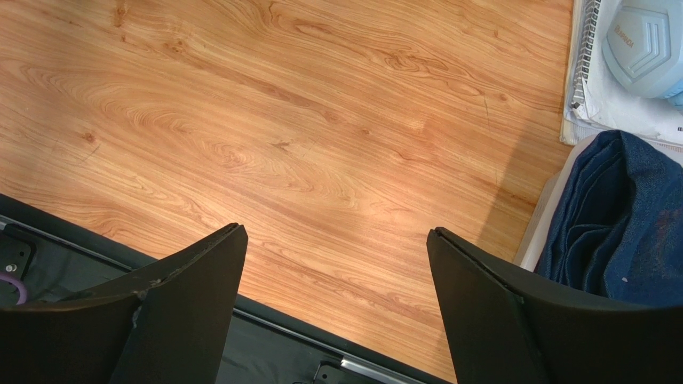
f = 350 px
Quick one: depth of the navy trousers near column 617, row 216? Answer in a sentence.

The camera is separated from the navy trousers near column 617, row 216 by 12.4 inches.

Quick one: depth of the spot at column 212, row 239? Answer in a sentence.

The camera is separated from the spot at column 212, row 239 by 4.8 inches.

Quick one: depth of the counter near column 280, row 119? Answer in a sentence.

The camera is separated from the counter near column 280, row 119 by 17.9 inches.

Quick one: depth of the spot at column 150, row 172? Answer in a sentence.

The camera is separated from the spot at column 150, row 172 by 18.1 inches.

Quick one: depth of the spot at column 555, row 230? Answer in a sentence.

The camera is separated from the spot at column 555, row 230 by 12.4 inches.

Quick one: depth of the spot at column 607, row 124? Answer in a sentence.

The camera is separated from the spot at column 607, row 124 by 16.6 inches.

